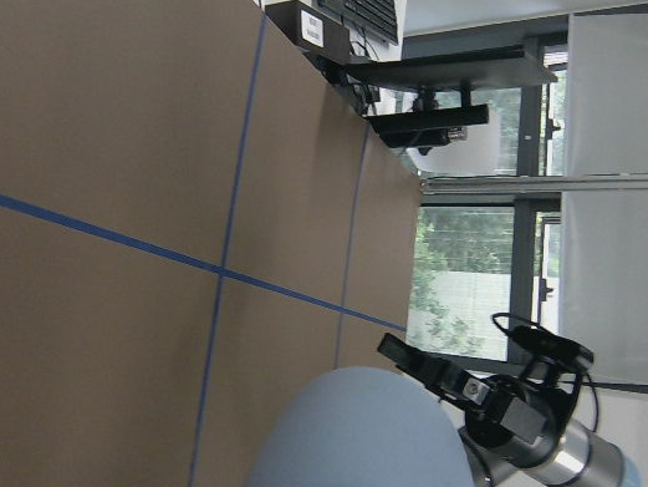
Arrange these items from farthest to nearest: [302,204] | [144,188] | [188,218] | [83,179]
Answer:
[302,204] > [188,218] > [144,188] > [83,179]

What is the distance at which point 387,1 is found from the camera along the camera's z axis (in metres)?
1.53

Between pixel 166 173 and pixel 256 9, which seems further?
pixel 256 9

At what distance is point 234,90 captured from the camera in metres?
0.82

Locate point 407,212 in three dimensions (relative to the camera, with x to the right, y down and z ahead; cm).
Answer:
(21.3, -8.0, 148.4)

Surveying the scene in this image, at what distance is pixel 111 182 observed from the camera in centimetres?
62.7

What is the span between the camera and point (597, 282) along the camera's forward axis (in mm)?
2545

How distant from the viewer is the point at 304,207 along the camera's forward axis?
1.01m

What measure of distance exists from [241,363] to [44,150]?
1.417 feet

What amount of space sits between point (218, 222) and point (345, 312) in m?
0.45

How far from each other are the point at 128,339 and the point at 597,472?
516 millimetres

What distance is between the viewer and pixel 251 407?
34.80 inches

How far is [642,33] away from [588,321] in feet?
4.56

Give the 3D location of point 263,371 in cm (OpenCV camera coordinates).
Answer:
(-9.6, 20.3, 90.9)

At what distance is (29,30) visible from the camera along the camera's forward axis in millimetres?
533

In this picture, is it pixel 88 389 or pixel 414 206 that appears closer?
pixel 88 389

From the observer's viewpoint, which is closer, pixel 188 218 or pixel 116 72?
pixel 116 72

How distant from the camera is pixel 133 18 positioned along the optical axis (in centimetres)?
64.7

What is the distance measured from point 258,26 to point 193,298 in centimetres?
41.8

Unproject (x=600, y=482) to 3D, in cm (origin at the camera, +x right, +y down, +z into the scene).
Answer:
(27.5, 23.8, 57.8)

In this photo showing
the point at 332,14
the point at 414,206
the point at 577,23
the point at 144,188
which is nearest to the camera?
the point at 144,188

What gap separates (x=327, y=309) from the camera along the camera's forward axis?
1102mm

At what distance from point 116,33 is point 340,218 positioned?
1.980 feet
